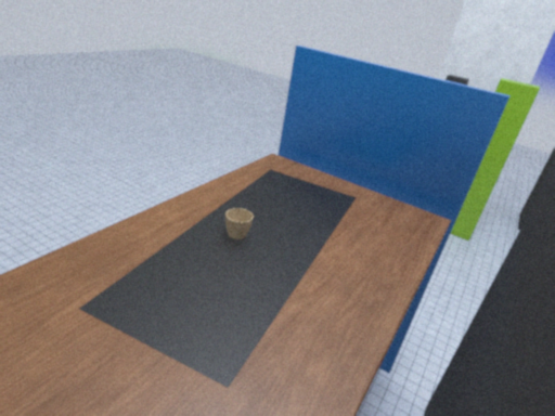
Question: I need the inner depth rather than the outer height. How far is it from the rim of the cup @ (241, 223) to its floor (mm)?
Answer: 44

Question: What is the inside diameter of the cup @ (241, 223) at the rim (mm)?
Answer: 52

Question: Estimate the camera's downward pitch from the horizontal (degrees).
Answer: 29

